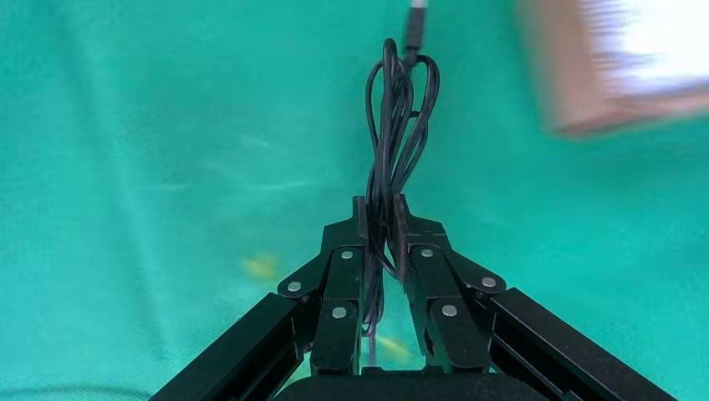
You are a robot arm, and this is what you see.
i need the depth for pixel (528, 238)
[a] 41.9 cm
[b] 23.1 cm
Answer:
b
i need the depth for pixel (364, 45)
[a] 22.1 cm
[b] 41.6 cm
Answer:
a
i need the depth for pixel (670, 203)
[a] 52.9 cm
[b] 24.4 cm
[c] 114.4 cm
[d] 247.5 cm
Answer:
b
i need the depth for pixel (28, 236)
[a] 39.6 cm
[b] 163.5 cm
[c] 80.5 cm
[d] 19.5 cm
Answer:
d
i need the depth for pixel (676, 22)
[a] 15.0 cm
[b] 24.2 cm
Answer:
b
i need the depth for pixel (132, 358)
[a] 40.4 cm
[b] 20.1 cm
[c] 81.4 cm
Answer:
b
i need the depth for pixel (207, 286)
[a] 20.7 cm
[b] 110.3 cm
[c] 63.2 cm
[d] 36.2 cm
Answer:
a
